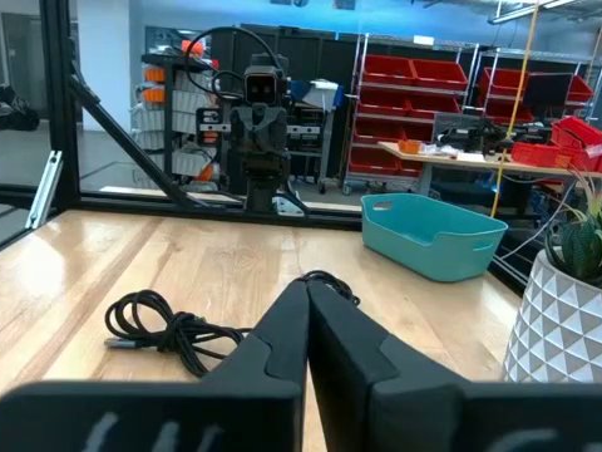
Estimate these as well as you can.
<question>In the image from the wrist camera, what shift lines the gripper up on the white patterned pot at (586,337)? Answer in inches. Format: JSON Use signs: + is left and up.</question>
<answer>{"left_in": -8.5, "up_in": -4.5}</answer>
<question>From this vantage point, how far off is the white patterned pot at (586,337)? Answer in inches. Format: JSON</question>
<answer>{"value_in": 11.1}</answer>
